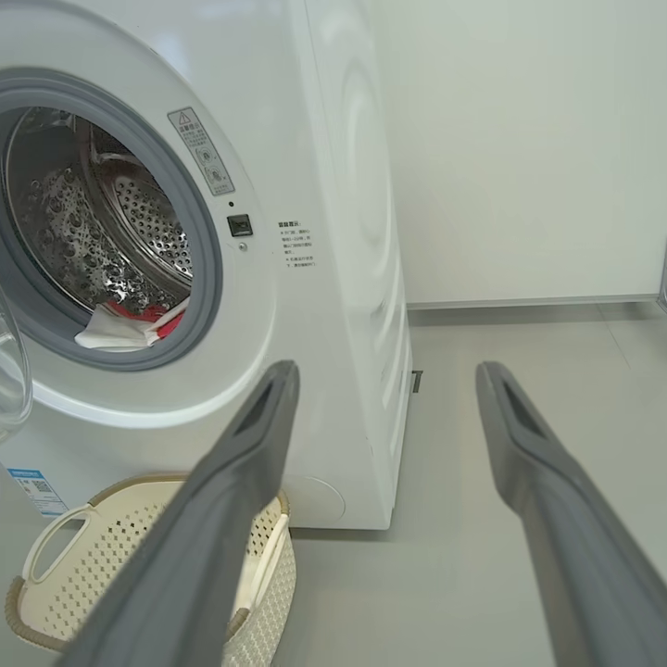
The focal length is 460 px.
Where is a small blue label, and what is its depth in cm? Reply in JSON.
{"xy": [33, 484], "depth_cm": 71.0}
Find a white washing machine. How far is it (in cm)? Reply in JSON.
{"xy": [166, 117], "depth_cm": 41.4}
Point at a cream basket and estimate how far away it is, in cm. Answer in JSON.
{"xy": [50, 596], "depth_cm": 52.2}
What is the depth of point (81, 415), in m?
0.61
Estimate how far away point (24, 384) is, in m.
0.40
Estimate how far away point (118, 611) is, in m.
0.06
